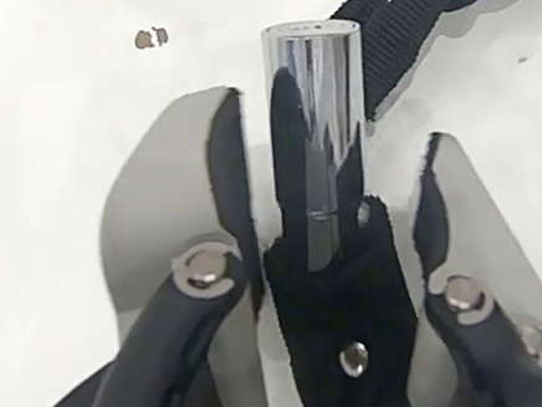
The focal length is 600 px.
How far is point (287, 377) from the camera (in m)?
0.134
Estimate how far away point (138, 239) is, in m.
0.085
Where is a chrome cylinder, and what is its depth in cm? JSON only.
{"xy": [315, 57], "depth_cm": 10.9}
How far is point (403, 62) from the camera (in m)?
0.133
